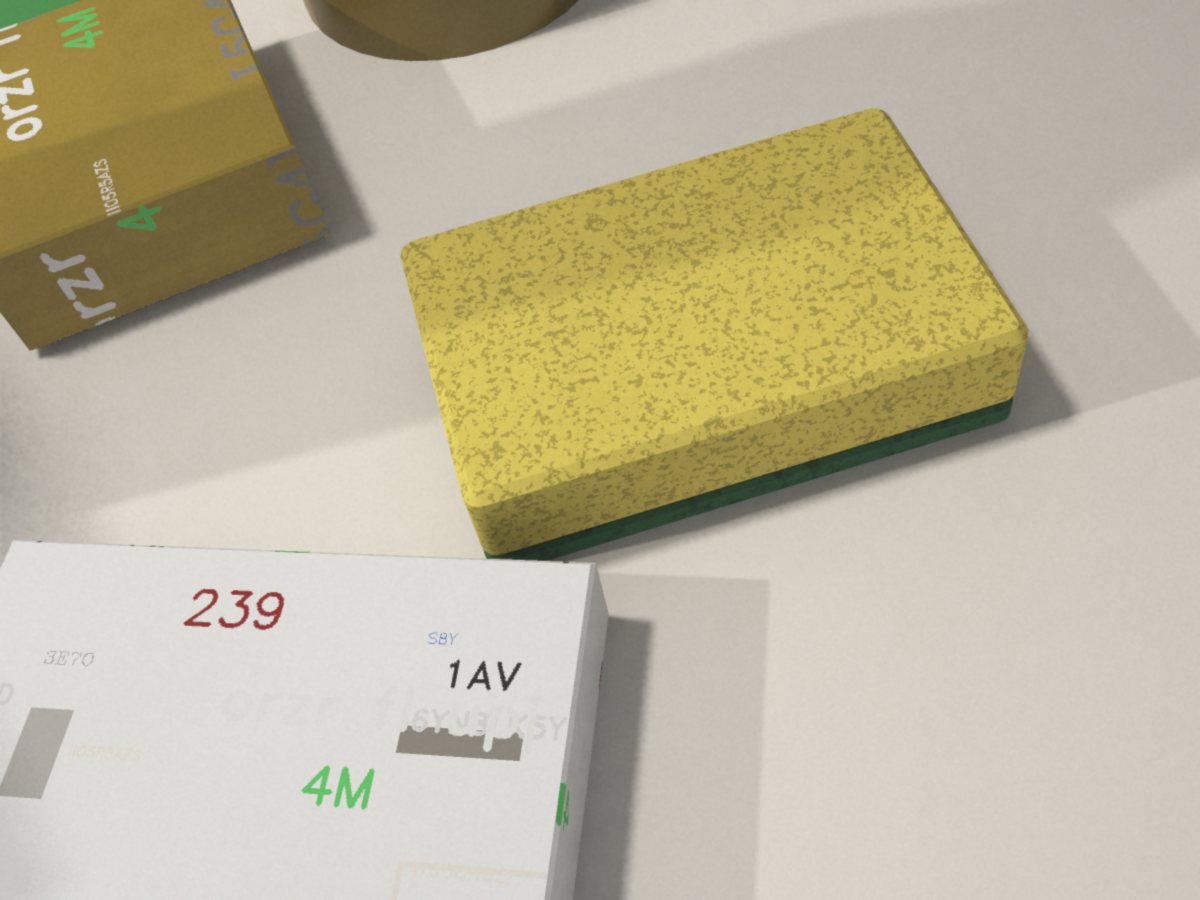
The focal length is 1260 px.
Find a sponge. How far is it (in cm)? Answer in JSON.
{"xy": [707, 336], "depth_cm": 24.1}
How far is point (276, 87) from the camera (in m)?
0.346
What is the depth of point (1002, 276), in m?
0.276
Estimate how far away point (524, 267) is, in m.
0.257
